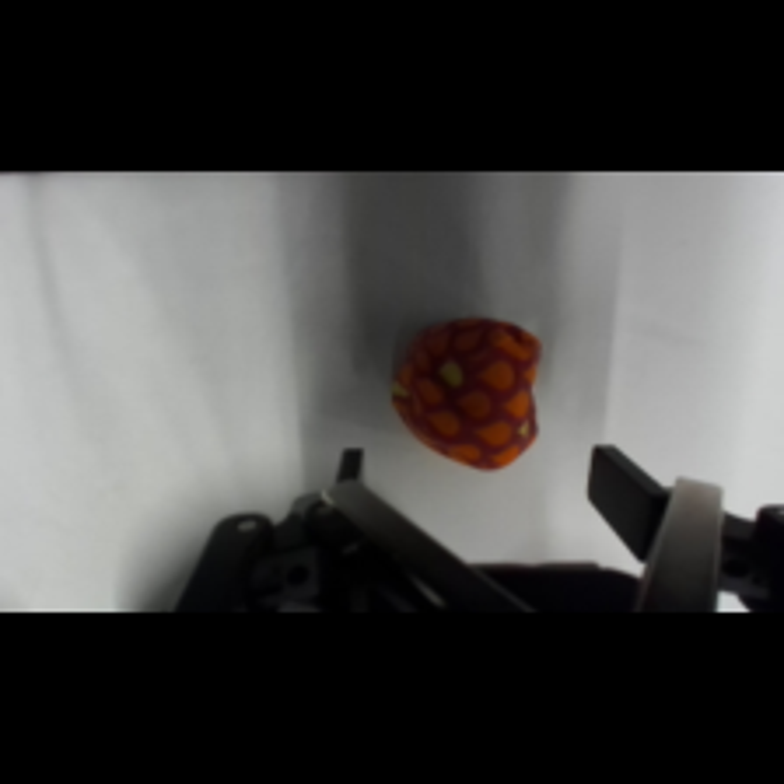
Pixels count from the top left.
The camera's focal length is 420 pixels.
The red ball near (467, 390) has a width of 56 millimetres.
